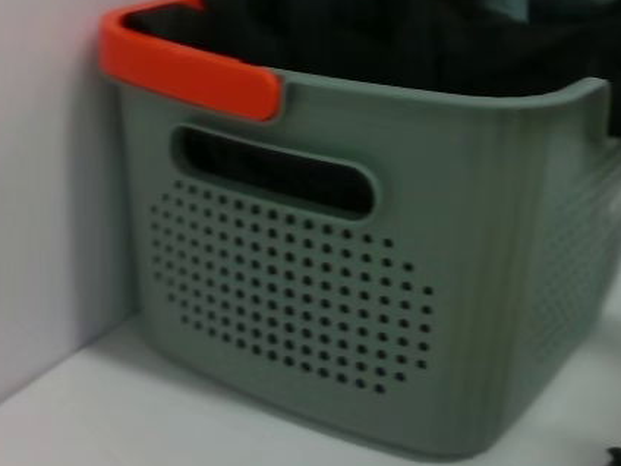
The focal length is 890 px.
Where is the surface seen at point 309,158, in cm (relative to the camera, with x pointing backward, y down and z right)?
(-39.3, -3.3, 0.0)

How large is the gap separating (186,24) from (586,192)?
22.0cm

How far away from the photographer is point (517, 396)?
0.449 metres

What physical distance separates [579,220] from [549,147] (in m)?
0.081

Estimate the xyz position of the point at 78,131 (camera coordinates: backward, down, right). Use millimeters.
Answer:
(-477, -54, -122)

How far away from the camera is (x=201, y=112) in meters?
0.421

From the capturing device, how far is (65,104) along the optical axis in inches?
18.26

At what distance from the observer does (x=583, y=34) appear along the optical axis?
41.3 centimetres

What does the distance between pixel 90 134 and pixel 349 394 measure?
19.6 centimetres

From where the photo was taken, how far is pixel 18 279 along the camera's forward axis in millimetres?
465

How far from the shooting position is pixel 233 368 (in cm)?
47.7

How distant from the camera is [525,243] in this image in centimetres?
39.2

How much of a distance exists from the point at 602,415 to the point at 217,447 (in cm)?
20.4

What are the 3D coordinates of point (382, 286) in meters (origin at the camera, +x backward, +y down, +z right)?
(-0.407, 0.025, 0.033)

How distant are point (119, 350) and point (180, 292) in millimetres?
69

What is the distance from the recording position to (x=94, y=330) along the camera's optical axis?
52.8 centimetres

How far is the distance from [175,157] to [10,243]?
92mm

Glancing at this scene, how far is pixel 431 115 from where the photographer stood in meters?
0.360
